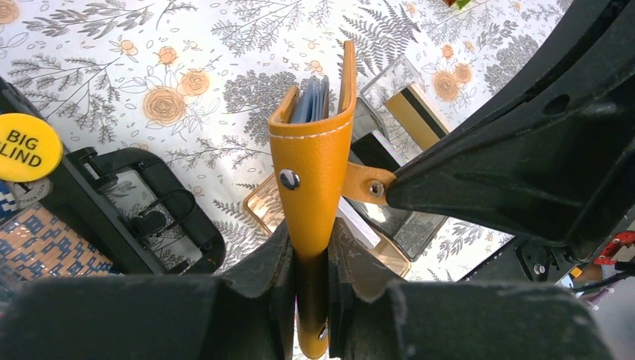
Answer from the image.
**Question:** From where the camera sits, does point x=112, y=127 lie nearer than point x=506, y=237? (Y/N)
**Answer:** Y

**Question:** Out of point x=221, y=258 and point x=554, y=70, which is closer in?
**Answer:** point x=554, y=70

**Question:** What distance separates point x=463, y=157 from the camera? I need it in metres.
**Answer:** 0.135 m

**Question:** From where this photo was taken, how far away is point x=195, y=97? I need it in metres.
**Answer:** 0.339 m

